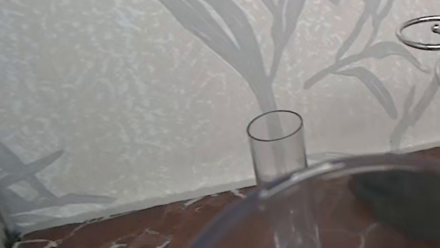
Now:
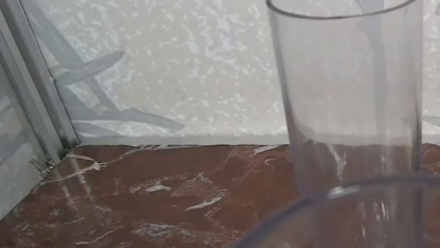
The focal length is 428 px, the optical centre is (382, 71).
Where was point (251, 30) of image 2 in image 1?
[172, 118]
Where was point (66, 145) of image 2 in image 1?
[10, 236]
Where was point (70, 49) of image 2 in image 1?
[13, 156]
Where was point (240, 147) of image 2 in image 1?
[172, 204]
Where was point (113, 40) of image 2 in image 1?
[54, 143]
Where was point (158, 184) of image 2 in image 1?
[114, 244]
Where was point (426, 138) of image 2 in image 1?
[308, 170]
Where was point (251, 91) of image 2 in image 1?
[174, 162]
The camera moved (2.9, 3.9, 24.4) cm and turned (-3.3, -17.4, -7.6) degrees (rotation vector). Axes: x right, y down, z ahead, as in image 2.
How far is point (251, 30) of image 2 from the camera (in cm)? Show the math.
Match in image 1: (172, 118)
Lens distortion: small
Corrected for the turn = (172, 118) rotated by (3.3, 17.4, 7.6) degrees = (314, 73)
Parallax in x = 314 − 251 = 63 px
Pixels from centre = 314 − 382 = -68 px
Depth = (focal length × move right − pixels from centre × move ahead) ÷ parallax = (428 × 2.9 − (-68) × 24.4) ÷ 63 = (1241.2 − (-1659.2)) ÷ 63 = 2900.4 ÷ 63 = 46.0 cm
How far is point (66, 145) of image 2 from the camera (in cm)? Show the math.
Match in image 1: (10, 236)
Lens distortion: small, but non-square pixels can throw off triangulation
Estimated depth ≈ 51.0 cm
